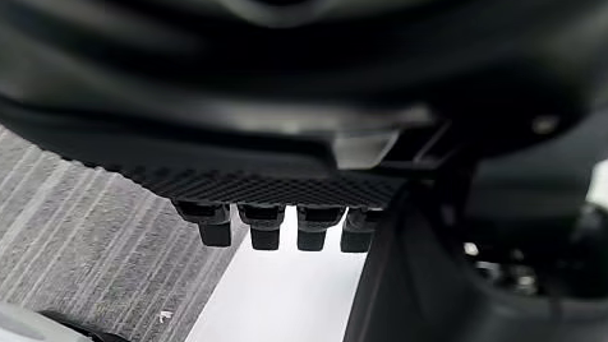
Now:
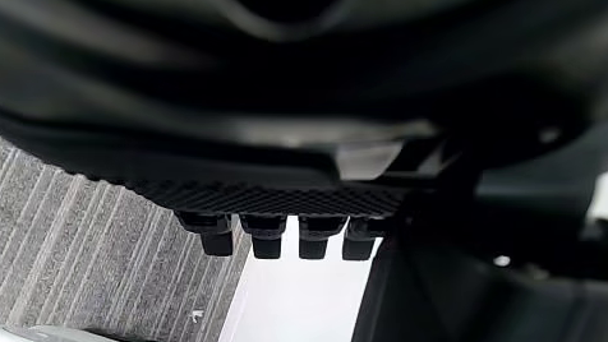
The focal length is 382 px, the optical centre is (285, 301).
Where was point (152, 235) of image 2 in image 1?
[134, 228]
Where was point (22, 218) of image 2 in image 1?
[2, 188]
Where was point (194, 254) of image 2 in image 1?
[174, 254]
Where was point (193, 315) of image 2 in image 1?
[161, 315]
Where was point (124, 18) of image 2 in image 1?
on the gripper
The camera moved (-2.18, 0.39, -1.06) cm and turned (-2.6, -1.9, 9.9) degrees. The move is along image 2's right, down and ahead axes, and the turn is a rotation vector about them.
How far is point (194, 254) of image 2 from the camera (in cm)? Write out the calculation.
In image 1: (174, 254)
Lens distortion: small
Corrected for the turn = (174, 254) rotated by (2.6, 1.9, -9.9) degrees = (179, 256)
Parallax in x = 179 - 194 = -15 px
Pixels from centre = 179 - 285 = -106 px
Depth = (focal length * move right - pixels from centre * move ahead) / parallax = (382 * (-2.18) - (-106) * (-1.06)) / (-15) = (-832.76 - 112.36) / (-15) = -945.12 / (-15) = 63.0 cm
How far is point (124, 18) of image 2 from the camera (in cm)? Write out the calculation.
In image 1: it moves with the camera, so can't triangulate
Depth: about 4.2 cm
